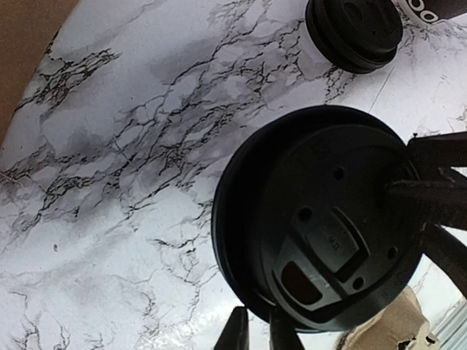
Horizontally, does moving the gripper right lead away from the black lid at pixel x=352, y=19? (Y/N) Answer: N
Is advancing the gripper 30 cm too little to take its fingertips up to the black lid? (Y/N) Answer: N
